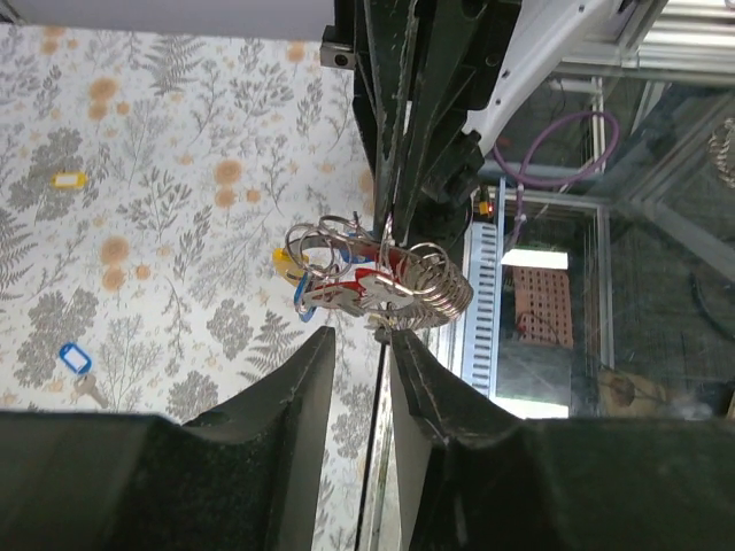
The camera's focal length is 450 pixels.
[INFO] pixel (32, 237) farther than pixel (500, 114) by (m): 0.16
[INFO] distance camera to pixel (325, 44) (m): 0.19
[INFO] far object pixel (681, 390) vs pixel (102, 262): pixel (102, 262)
[INFO] depth reading for pixel (133, 153) (m): 0.64
[INFO] camera depth of pixel (521, 280) (m): 0.55
[INFO] pixel (133, 153) distance from pixel (521, 280) (m): 0.56
